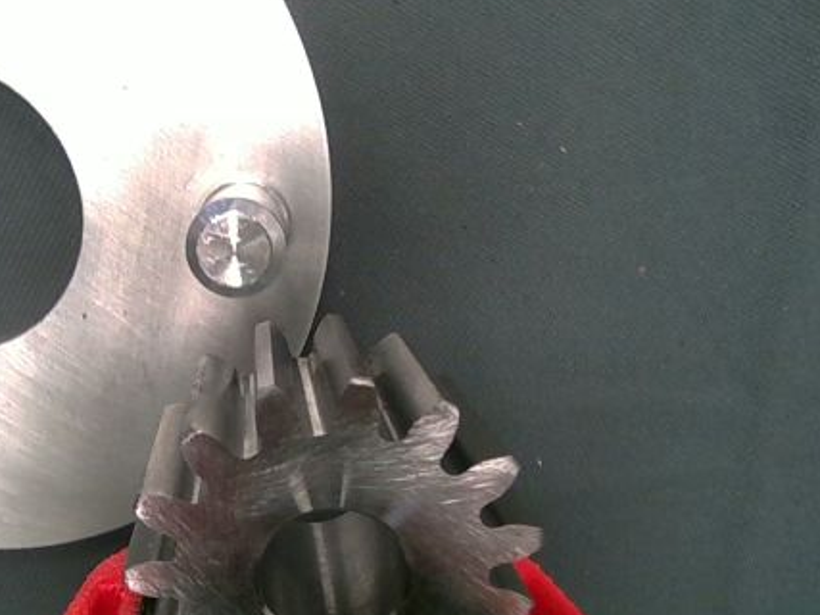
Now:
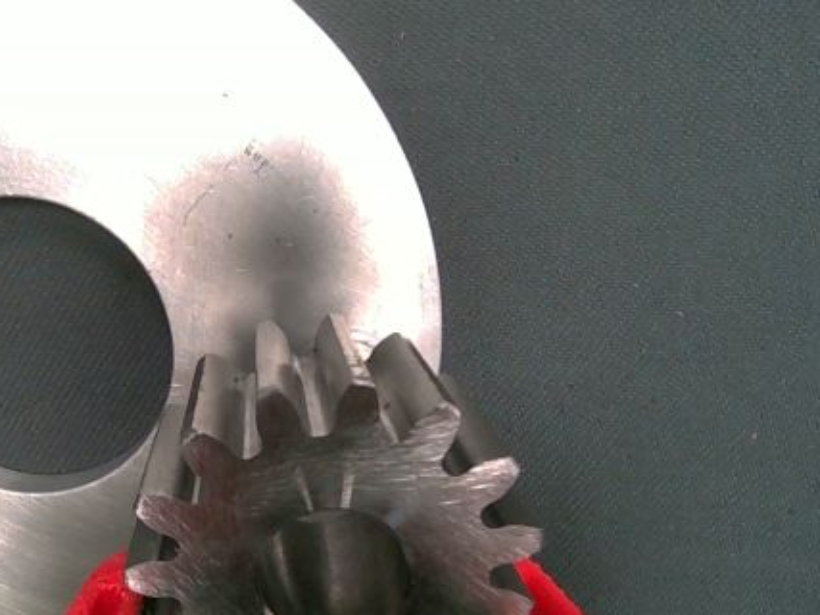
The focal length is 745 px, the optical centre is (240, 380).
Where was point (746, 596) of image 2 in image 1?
[647, 432]
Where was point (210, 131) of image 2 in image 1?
out of view
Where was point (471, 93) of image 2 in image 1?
out of view
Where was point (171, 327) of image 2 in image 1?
[80, 182]
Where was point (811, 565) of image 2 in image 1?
[706, 399]
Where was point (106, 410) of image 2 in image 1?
[29, 270]
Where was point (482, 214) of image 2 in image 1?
[369, 60]
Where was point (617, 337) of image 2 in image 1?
[507, 178]
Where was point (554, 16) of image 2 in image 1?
out of view
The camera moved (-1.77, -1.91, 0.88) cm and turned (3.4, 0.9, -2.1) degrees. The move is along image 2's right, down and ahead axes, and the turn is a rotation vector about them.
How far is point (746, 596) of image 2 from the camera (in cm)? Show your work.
In image 1: (647, 432)
Lens distortion: too large to triangulate
Depth: about 14.0 cm
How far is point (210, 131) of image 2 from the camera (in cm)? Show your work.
In image 1: out of view, so can't triangulate
Depth: about 11.2 cm
